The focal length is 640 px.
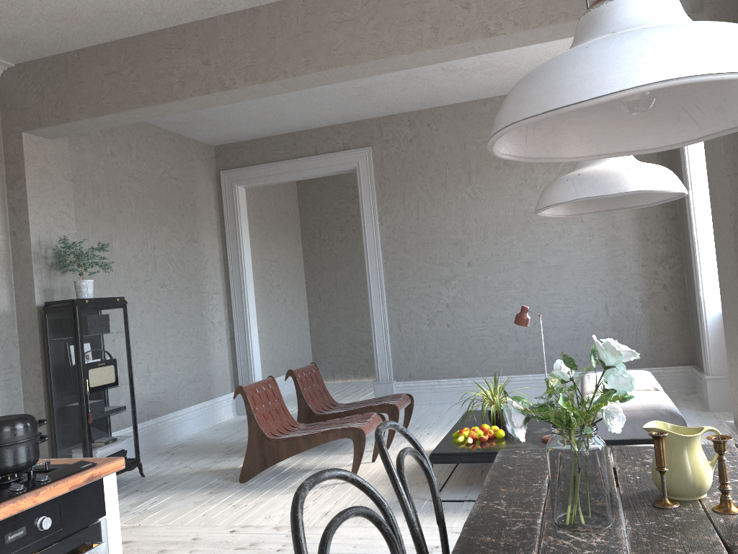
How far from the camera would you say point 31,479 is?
173 centimetres

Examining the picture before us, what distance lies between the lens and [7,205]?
4902mm

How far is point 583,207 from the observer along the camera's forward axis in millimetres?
1838

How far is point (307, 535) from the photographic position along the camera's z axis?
3.51m

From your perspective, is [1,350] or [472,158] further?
[472,158]

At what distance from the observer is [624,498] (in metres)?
1.56

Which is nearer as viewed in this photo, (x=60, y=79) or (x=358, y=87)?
(x=60, y=79)

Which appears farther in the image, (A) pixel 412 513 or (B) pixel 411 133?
(B) pixel 411 133

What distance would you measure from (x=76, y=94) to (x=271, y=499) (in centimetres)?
326

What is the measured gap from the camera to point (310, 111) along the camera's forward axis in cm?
681

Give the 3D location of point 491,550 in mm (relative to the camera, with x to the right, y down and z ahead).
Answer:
(199, 569, 1331)

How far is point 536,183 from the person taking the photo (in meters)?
6.79

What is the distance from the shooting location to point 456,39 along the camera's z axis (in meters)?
3.94

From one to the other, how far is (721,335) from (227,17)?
4.71 m

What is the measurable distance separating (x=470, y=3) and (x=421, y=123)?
10.6 ft

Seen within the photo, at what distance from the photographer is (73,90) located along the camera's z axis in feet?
15.5

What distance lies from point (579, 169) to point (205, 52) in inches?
141

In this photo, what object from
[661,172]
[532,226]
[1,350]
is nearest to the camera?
[661,172]

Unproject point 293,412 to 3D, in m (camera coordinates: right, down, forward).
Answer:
(-1.21, 1.60, 7.50)

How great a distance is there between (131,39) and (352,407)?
11.2 ft

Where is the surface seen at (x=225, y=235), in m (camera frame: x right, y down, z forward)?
(-2.10, -0.51, 7.82)

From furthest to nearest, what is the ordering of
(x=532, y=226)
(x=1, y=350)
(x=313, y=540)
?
(x=532, y=226)
(x=1, y=350)
(x=313, y=540)

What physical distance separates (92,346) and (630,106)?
479 centimetres
